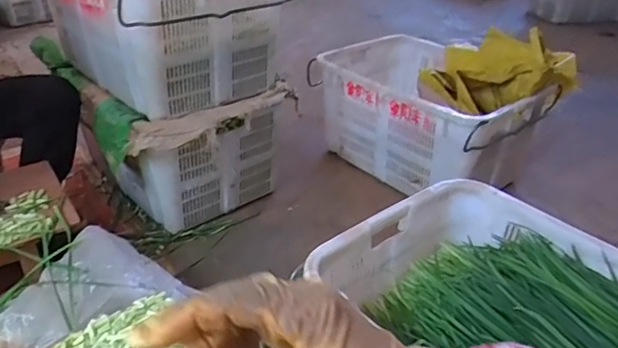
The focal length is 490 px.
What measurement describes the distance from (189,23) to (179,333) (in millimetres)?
1009

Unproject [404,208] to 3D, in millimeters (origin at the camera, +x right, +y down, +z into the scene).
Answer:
(180, 65, 926)

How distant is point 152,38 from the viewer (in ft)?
3.546

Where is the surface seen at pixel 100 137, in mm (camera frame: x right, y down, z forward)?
(-556, -97, 1313)

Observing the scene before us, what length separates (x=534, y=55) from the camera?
4.201ft

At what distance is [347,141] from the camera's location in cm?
168.6

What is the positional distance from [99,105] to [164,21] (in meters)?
0.356

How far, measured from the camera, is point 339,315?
0.223 meters

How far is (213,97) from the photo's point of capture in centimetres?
126.6

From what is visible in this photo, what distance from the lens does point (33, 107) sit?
124.9 centimetres

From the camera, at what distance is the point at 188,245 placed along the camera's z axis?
1.361 metres

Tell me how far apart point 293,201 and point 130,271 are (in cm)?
67.7

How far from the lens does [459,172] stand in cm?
133.0

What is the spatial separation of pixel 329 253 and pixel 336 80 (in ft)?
2.875

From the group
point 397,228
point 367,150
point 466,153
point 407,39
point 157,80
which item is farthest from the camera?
point 407,39

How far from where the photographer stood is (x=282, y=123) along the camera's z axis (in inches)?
57.27

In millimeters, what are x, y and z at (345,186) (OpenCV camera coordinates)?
(116, 39, 1573)

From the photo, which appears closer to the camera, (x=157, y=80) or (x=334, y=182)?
(x=157, y=80)

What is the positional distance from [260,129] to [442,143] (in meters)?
0.502

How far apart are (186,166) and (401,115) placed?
0.619 m

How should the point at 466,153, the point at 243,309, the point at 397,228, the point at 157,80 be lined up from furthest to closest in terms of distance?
1. the point at 466,153
2. the point at 157,80
3. the point at 397,228
4. the point at 243,309

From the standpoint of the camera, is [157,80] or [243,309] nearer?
[243,309]

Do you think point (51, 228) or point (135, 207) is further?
point (135, 207)
